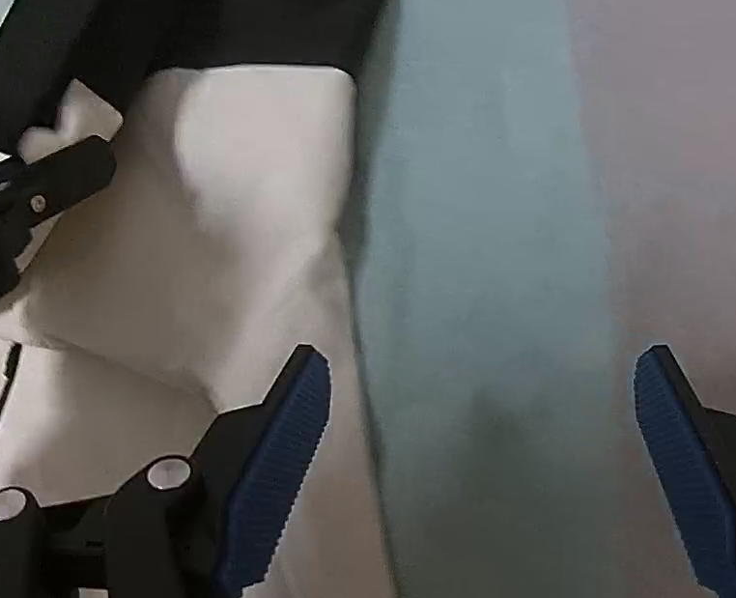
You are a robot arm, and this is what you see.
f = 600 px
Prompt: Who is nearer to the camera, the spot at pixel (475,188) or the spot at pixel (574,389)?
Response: the spot at pixel (574,389)

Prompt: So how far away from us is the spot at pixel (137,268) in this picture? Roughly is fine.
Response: around 0.23 m

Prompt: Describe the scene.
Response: A cream-colored piece of fabric lies rumpled on the left, beside a surface with pale blue-green and pinkish-grey areas. Two black gripper fingers with ridged blue pads reach in from the bottom, and more black mechanical parts are visible at the upper left.

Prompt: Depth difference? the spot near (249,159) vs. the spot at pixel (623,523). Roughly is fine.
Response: around 0.08 m

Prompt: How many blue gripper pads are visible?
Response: Two pads

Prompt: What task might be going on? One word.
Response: Folding

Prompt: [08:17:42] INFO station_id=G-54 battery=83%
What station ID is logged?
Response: The logged station ID is G-54.

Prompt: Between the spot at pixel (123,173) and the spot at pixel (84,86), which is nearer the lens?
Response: the spot at pixel (84,86)

